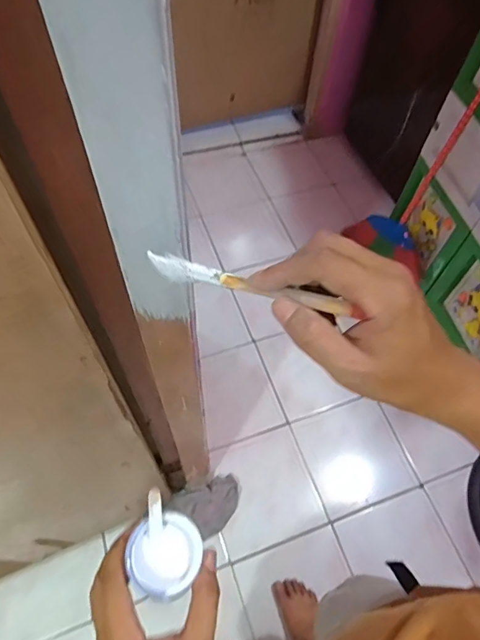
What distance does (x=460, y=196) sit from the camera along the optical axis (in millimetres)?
1316

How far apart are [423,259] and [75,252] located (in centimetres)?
149.3

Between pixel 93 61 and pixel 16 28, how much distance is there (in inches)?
1.55

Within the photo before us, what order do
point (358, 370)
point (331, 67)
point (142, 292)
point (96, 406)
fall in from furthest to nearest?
1. point (331, 67)
2. point (96, 406)
3. point (142, 292)
4. point (358, 370)

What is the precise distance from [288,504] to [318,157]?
57.56 inches

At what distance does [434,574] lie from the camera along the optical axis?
1246 mm

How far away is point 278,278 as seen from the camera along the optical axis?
0.279m

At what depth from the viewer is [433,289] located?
5.074 ft

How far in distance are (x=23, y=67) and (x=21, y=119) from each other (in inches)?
1.38

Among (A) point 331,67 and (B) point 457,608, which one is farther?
(A) point 331,67

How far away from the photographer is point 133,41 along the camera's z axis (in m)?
0.254

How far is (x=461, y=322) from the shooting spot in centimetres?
144.8

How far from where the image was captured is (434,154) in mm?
1396

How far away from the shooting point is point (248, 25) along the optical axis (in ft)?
5.774

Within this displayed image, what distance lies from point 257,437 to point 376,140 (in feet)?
4.105

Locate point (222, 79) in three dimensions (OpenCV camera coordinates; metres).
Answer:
(-0.073, -0.997, 1.888)

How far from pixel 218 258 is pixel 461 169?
82.8cm

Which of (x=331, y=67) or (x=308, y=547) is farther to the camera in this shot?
(x=331, y=67)

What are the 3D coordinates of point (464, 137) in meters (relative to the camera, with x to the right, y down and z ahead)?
(0.617, -0.502, 1.249)

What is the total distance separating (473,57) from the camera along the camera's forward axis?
1.185 meters

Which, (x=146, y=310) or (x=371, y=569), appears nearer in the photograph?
(x=146, y=310)

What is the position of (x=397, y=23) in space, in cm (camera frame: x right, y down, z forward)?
(52.6, -99.5, 151.6)

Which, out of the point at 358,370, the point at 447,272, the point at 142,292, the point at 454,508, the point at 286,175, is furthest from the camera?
the point at 286,175
